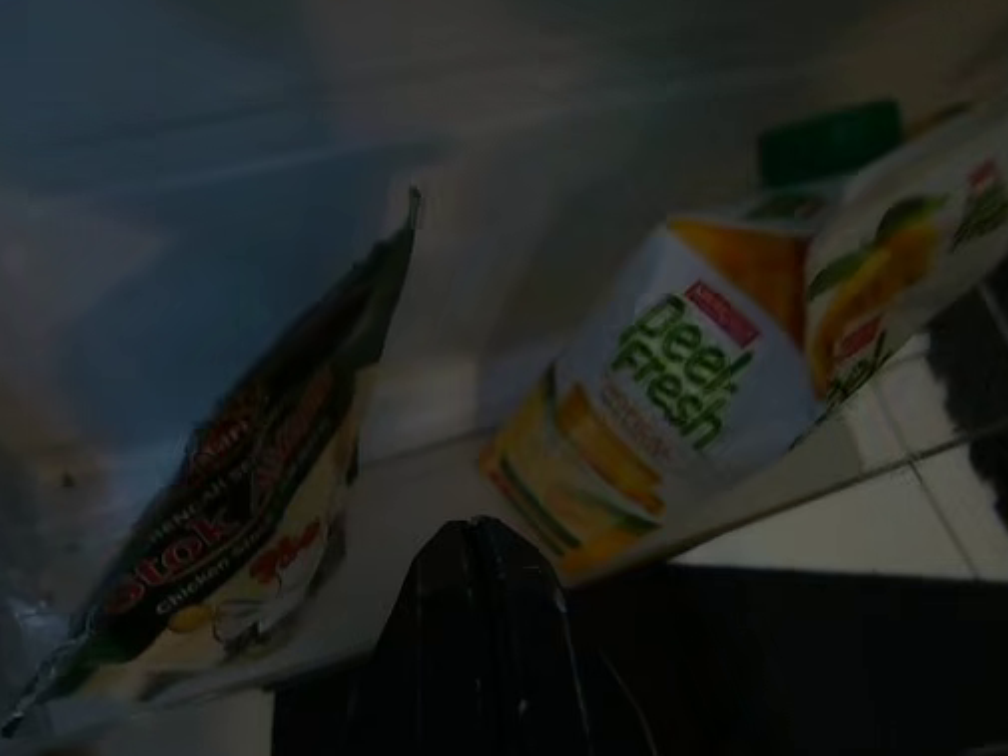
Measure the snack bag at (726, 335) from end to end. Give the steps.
Actual size ~ 19.6 cm
Edges: (524, 513), (982, 112)
Apparent size = sqrt((982 - 524)**2 + (513 - 112)**2) = 609 px
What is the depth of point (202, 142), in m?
0.18
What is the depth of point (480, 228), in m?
0.25
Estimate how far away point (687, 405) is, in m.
0.21
